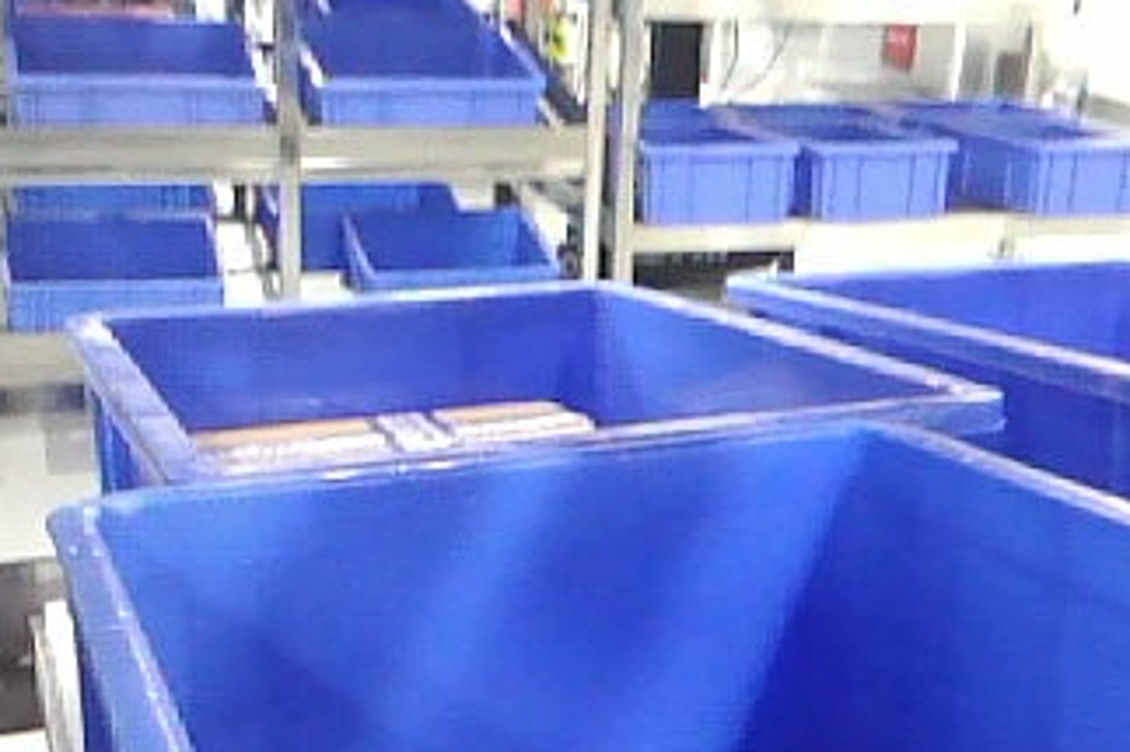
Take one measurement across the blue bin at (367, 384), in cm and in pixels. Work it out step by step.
True size ~ 34.7 cm
Opposite edges: (96, 402), (853, 353)
Size in pixels = sqrt((853 - 96)**2 + (402 - 353)**2) = 759 px
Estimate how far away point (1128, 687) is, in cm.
51.1
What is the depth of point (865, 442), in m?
0.651
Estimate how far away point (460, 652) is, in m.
0.620
